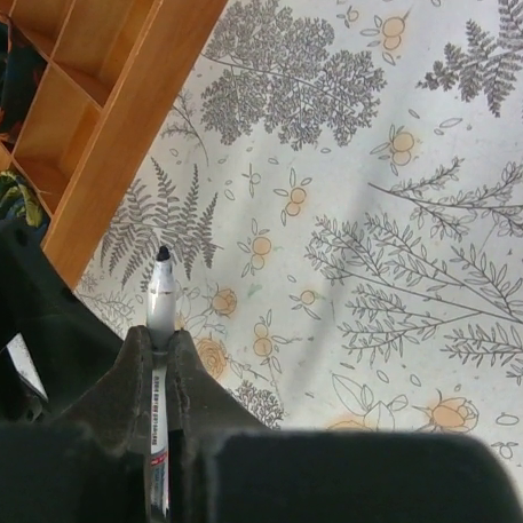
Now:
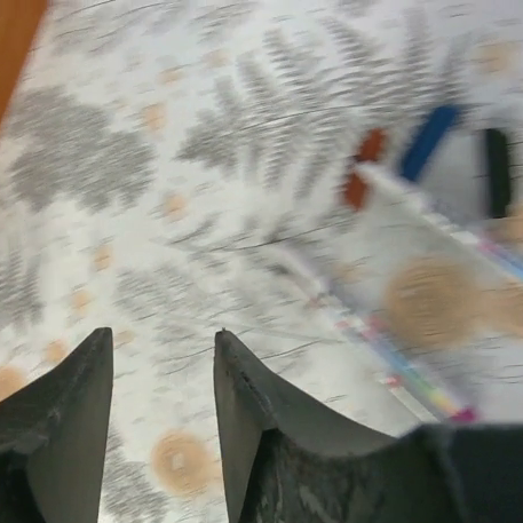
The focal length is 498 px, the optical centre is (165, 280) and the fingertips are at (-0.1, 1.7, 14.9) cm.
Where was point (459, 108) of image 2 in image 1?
out of view
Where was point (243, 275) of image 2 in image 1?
[490, 241]
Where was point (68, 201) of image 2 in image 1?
[266, 133]
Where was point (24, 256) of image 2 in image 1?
[203, 192]
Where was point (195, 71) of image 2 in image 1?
out of view
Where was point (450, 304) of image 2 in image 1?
out of view
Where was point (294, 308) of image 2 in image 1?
out of view
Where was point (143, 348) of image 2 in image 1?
[328, 314]
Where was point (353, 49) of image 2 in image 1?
out of view
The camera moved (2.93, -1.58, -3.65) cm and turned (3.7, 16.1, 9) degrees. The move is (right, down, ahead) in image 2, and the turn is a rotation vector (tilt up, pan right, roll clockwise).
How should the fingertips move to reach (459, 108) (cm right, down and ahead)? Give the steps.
Same point in image 1: out of view, so can't triangulate
Depth: about 23.9 cm
Right of the camera: about 14.3 cm
Down from the camera: about -8.4 cm
Offset = (right, down, depth) - fingertips = (14.3, -8.4, 23.9) - (-0.1, 1.7, 14.9) = (14.4, -10.1, 9.0) cm
Between the fingers? no
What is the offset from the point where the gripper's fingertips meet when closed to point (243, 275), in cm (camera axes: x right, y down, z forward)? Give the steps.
Same point in image 1: (490, 241)
Lens distortion: small
Without the rotation = (490, 241) rotated by (-3.7, -16.1, -9) degrees = (311, 242)
Disparity in x = 311 - 243 = 68 px
Pixels from centre = 311 - 165 = 146 px
Depth = (focal length * move right - pixels from centre * move ahead) / disparity = (498 * 2.93 - 146 * (-3.65)) / 68 = (1459.14 - (-532.9)) / 68 = 1992.04 / 68 = 29.3 cm
Right of the camera = (x - centre x) * depth / focal length = (243 - 165) * 29.3 / 498 = 4.6 cm
Down from the camera = (y - centre y) * depth / focal length = (275 - 280) * 29.3 / 498 = -0.3 cm
Offset = (right, down, depth) - fingertips = (4.6, -0.3, 29.3) - (-0.1, 1.7, 14.9) = (4.7, -2.0, 14.4) cm
Between the fingers? no
